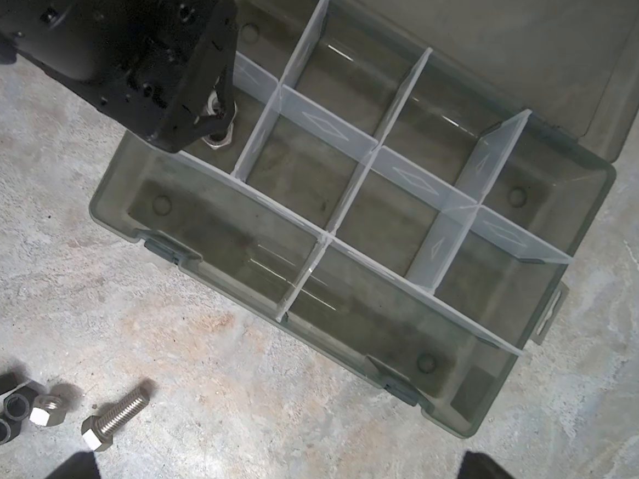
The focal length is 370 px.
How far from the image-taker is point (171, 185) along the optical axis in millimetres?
281

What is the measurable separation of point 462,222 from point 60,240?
29.9 cm

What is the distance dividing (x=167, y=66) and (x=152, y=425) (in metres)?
0.250

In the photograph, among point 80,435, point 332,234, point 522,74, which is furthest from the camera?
point 522,74

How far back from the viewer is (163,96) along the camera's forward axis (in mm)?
163

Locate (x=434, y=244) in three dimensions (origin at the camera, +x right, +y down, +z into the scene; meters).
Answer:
(0.081, 0.005, 0.279)

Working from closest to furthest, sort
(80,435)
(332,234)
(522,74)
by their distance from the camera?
(332,234)
(80,435)
(522,74)

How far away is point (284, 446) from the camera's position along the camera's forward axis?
0.288m

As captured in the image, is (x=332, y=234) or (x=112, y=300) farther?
(x=112, y=300)

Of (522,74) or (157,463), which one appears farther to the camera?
(522,74)

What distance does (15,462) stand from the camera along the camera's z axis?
0.261 meters

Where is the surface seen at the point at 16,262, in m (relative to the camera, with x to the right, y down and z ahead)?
(-0.243, 0.017, 0.267)

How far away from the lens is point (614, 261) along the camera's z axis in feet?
1.062

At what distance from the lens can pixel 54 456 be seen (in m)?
0.266

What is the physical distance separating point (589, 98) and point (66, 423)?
0.480 m

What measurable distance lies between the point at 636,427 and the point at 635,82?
0.256 m

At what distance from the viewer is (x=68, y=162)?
0.274 meters

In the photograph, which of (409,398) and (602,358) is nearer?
(409,398)

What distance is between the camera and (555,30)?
0.320m

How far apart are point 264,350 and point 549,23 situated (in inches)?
12.86

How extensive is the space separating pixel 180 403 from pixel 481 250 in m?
0.266

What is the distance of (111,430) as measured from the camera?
0.260 meters

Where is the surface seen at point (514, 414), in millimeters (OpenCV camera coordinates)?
(155, 134, 311)
